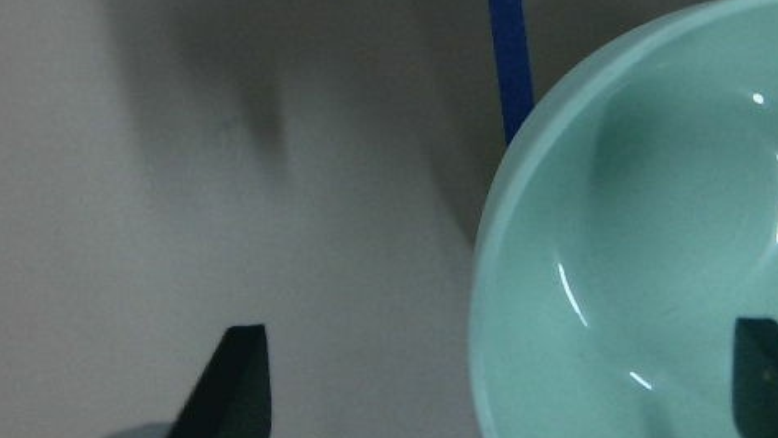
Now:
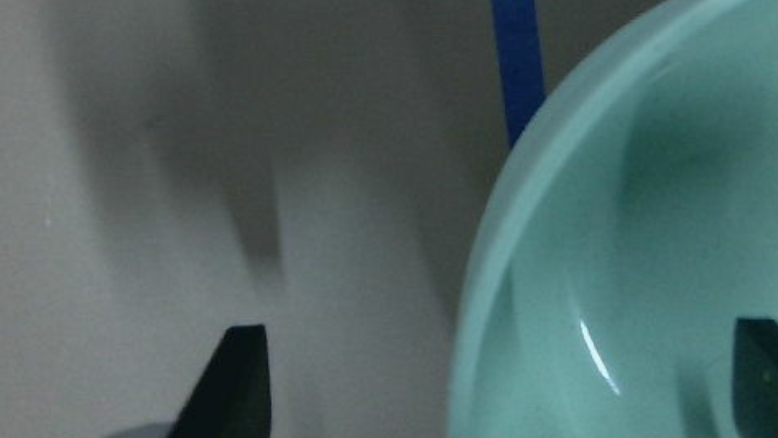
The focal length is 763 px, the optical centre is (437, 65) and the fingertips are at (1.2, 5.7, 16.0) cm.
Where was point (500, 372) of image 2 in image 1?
[495, 307]
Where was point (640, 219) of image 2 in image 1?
[606, 198]
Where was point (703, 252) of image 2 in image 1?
[655, 224]
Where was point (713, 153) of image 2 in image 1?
[663, 148]
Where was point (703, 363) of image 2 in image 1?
[655, 313]
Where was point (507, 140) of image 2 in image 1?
[504, 136]
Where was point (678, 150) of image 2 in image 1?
[636, 145]
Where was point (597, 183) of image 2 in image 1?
[573, 170]
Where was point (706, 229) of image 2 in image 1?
[658, 207]
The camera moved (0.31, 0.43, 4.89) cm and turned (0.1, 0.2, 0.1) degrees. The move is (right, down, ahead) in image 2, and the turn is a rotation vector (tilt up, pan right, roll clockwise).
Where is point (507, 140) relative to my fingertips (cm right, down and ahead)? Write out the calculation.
In image 1: (504, 136)
Lens distortion: small
Corrected for the turn = (504, 136) rotated by (-0.1, -0.2, -0.1) degrees = (501, 137)
Parallax in x = 501 - 507 = -6 px, too small to triangulate
Depth by eye ≈ 17.4 cm
Right of the camera = (x - centre x) * depth / focal length = (507 - 437) * 17.4 / 763 = 1.6 cm
Down from the camera = (y - centre y) * depth / focal length = (140 - 65) * 17.4 / 763 = 1.7 cm
Offset = (right, down, depth) - fingertips = (1.6, 1.7, 17.4) - (1.2, 5.7, 16.0) = (0.4, -4.0, 1.4) cm
Would closing now pinch that exact spot? no
